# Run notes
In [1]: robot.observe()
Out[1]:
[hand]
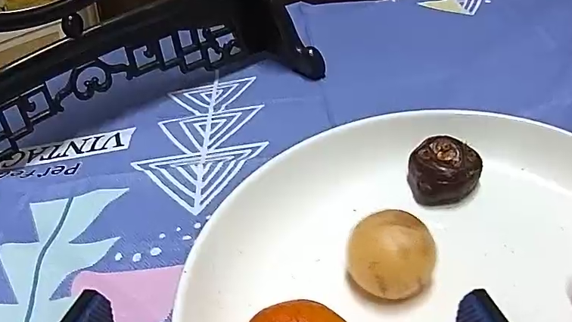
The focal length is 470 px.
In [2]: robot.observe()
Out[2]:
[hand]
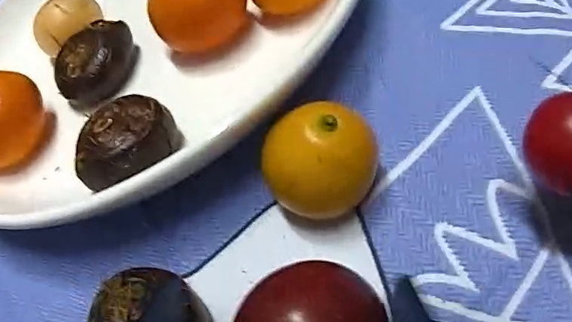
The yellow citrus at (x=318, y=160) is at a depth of 12.9cm.
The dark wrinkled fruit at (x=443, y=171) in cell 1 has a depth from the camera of 24.7cm.
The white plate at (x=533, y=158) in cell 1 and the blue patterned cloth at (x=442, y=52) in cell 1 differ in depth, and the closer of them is the white plate.
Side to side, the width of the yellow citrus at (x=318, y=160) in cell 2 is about 3.5cm.
